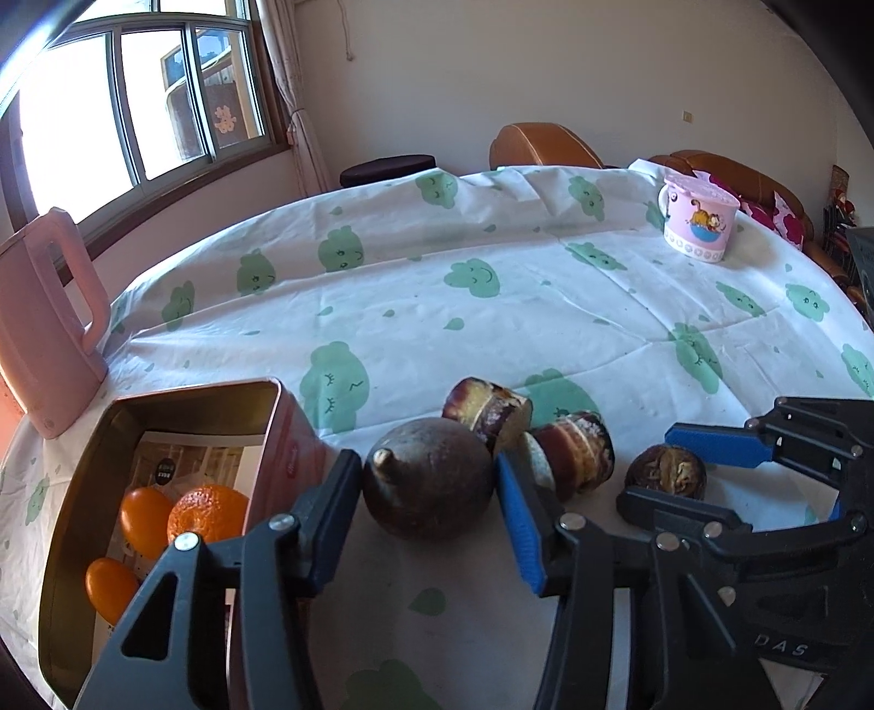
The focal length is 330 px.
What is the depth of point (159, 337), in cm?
25.9
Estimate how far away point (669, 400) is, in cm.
15.4
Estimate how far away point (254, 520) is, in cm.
9.1
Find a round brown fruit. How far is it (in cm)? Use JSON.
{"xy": [429, 477], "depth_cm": 10.0}
